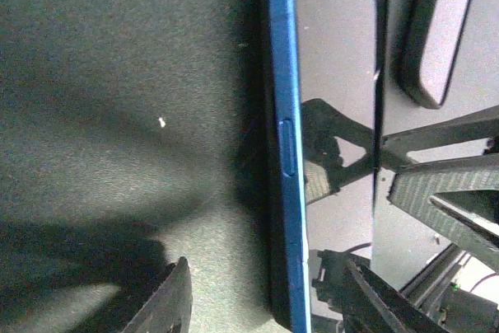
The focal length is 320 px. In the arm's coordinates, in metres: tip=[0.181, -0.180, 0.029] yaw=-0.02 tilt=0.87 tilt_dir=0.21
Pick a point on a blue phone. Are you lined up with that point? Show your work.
Blue phone: pixel (291, 191)
Going straight down, the gripper lands at: (218, 255)
Gap right in the image ~ 0.014 m
Gap up in the image ~ 0.024 m
Image right, in the arm's axes = (cos(yaw), sin(yaw)) = (cos(-0.02), sin(-0.02)) = (1.000, -0.020)
Image up, in the arm's axes = (-sin(yaw), cos(yaw)) = (0.020, 1.000)
Move = gap right * image right + gap up * image up = 0.014 * (1.000, -0.020) + 0.024 * (0.020, 1.000) = (0.014, 0.024) m
New position = tip + move = (0.181, -0.180) + (0.014, 0.024) = (0.195, -0.156) m
Length of the move = sqrt(0.014**2 + 0.024**2) = 0.028 m
Lined up (within 0.02 m)? 0.028 >= 0.02, so no
